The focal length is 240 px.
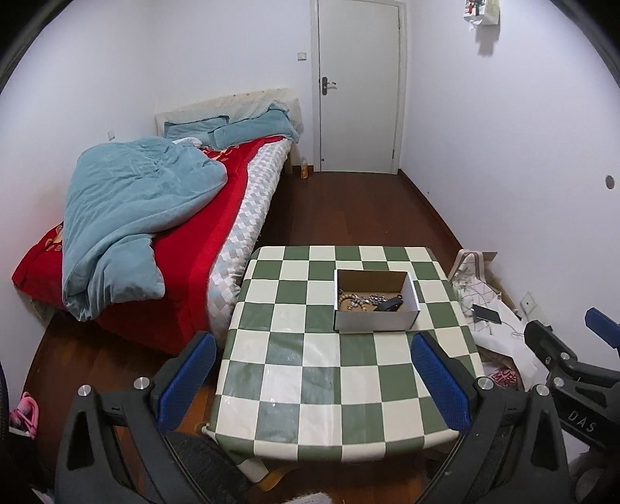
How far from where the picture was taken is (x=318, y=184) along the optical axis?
2.230m

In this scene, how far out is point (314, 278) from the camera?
633 mm

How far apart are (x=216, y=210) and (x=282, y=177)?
67.06 inches

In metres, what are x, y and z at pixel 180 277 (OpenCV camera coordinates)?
(-0.353, 0.039, 0.567)

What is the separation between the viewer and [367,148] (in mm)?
2281

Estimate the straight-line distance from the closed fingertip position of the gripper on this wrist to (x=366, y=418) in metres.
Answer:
0.348

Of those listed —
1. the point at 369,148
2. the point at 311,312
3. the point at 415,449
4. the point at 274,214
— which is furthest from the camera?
the point at 369,148

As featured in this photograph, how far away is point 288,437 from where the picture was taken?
332 mm

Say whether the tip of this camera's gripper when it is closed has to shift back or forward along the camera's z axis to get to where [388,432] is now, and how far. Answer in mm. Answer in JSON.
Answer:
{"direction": "forward", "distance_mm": 200}

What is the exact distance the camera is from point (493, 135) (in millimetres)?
848

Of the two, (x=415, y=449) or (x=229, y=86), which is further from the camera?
(x=229, y=86)

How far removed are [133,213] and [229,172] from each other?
0.656 m

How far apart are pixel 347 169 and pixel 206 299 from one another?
7.543 feet

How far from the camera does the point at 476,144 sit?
1.021 m

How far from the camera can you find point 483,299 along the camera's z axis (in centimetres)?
86.0

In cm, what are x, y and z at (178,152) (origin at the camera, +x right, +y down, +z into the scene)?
(-66.5, -55.5, 95.6)

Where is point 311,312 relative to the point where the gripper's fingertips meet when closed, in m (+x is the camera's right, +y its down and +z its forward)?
(-0.001, 0.079, 0.416)

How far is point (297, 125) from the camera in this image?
81.54 inches

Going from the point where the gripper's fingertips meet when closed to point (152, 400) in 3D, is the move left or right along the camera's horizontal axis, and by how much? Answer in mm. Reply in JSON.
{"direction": "left", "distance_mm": 56}

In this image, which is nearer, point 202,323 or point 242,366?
point 242,366

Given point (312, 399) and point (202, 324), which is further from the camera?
point (202, 324)

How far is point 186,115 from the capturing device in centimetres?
190.7

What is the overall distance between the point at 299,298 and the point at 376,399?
0.302 metres

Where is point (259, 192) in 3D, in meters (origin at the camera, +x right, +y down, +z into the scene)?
(-0.244, -0.326, 1.041)

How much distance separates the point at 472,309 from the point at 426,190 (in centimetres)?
136.0

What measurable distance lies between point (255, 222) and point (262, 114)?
167.8 cm

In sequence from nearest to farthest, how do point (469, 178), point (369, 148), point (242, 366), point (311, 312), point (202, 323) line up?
point (242, 366)
point (311, 312)
point (202, 323)
point (469, 178)
point (369, 148)
